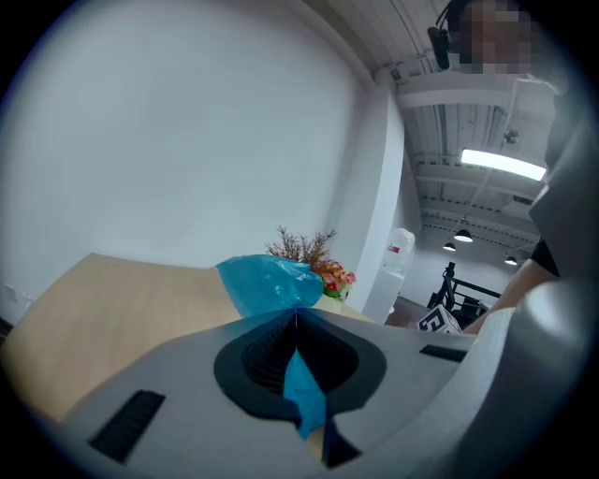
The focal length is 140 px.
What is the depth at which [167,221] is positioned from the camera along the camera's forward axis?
44.3cm

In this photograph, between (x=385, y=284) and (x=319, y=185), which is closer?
(x=319, y=185)

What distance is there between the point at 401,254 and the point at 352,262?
77.7cm

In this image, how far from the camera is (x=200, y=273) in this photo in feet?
1.668

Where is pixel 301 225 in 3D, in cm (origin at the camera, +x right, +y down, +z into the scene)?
(2.9, -7.5, 88.0)

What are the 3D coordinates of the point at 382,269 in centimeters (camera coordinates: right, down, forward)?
(90.1, 34.0, 134.7)

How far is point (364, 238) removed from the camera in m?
0.944

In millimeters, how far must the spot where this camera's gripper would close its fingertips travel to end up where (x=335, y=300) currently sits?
417

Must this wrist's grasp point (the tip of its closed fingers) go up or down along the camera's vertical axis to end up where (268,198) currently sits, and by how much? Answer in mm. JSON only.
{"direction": "up", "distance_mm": 254}

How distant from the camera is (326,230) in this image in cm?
103.8

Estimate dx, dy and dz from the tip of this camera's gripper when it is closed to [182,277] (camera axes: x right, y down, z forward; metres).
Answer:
(-0.434, 0.093, 0.319)

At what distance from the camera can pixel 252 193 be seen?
2.107 feet

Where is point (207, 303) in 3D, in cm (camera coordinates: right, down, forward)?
(-26.9, 19.7, 36.0)

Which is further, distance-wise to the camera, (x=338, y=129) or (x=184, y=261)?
(x=338, y=129)

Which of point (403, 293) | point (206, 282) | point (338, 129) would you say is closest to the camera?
point (206, 282)

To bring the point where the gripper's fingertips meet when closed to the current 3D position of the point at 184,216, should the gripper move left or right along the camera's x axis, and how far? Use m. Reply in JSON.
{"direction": "left", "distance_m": 0.465}

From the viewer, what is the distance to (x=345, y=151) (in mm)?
978

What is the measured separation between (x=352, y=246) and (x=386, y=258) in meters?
0.703

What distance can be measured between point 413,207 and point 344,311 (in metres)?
3.799

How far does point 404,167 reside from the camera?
2.169 m

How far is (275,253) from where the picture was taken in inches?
18.90

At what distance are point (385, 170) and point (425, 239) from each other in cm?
454.9

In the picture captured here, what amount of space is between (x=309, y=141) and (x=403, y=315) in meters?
3.243

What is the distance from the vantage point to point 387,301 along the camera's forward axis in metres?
1.259

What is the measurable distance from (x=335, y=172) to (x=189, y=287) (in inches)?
42.24

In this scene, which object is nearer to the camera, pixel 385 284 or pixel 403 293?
pixel 385 284

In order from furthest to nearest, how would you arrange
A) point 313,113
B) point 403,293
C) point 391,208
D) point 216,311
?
point 403,293 → point 391,208 → point 313,113 → point 216,311
